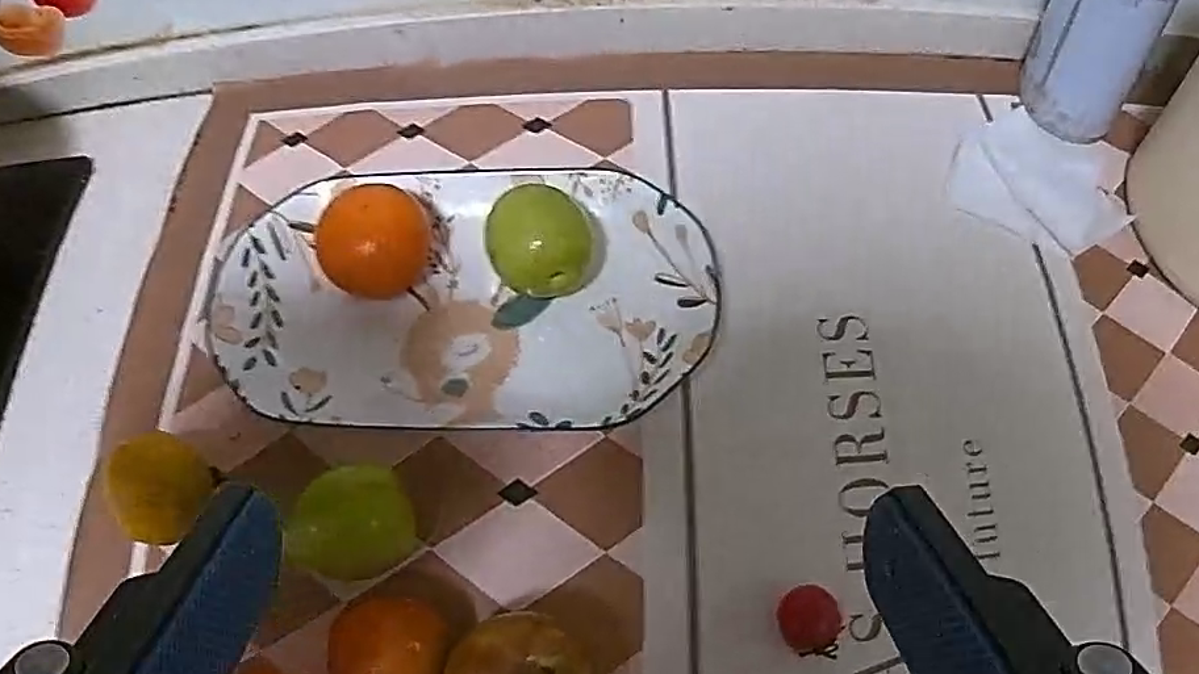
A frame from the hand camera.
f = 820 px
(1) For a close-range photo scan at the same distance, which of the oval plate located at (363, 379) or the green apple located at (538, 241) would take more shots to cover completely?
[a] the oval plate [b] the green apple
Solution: a
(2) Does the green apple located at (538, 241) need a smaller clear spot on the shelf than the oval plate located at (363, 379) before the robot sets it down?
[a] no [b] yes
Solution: b
